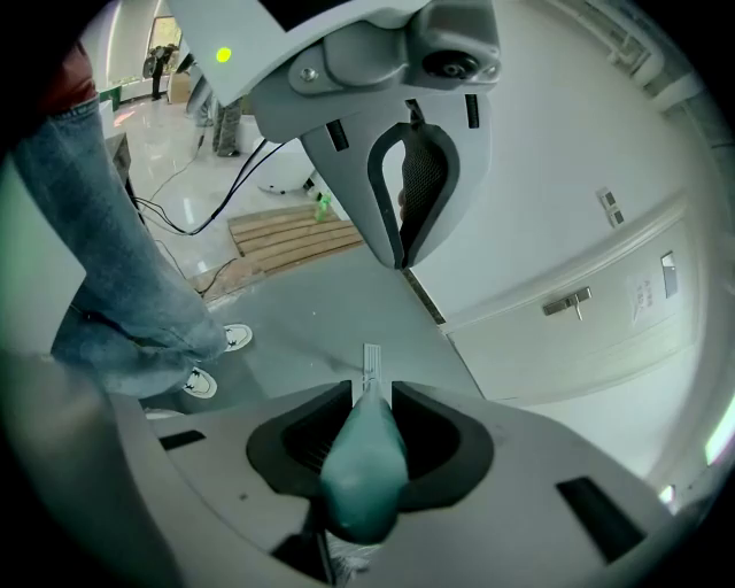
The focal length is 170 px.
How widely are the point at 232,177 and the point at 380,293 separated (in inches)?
79.48

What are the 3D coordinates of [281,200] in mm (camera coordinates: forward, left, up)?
(1586, 921, 996)

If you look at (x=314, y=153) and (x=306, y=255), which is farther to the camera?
(x=306, y=255)

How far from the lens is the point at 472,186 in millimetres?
82

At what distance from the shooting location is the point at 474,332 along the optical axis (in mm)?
1442

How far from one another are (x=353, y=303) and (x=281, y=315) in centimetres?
48.2

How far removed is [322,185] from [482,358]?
8.337 ft

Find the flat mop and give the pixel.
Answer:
(363,458)

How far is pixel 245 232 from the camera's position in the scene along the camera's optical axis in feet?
3.832

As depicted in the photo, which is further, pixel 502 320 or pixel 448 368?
pixel 448 368

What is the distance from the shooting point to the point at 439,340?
5.118ft

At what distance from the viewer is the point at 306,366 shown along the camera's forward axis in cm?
88.6

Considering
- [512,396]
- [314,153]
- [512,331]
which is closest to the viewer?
[314,153]

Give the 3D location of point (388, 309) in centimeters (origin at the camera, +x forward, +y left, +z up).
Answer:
(136.8, -15.4, -11.7)

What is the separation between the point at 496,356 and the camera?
4.480ft

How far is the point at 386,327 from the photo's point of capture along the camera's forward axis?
1284 mm

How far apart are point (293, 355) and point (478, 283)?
1.404 m

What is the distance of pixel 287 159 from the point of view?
53.66 inches
